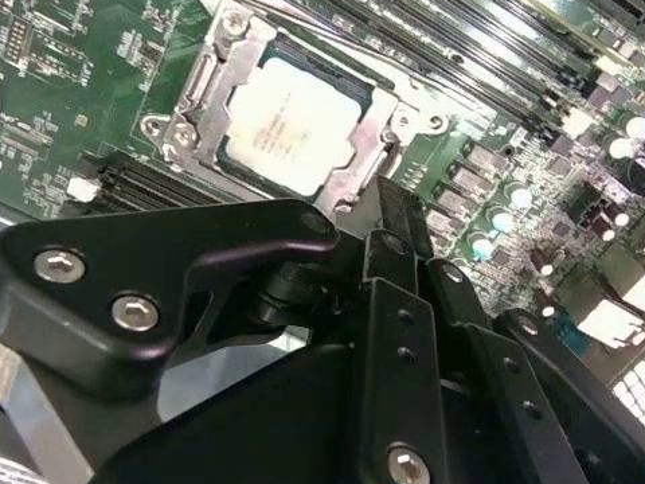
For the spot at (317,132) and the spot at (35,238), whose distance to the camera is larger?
spot at (317,132)
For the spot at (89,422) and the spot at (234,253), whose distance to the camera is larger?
spot at (234,253)
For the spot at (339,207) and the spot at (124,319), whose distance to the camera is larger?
spot at (339,207)
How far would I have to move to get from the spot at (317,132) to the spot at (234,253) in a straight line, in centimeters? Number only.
11.9
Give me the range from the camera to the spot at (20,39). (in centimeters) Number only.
20.0
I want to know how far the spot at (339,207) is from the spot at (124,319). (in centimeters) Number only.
15.4
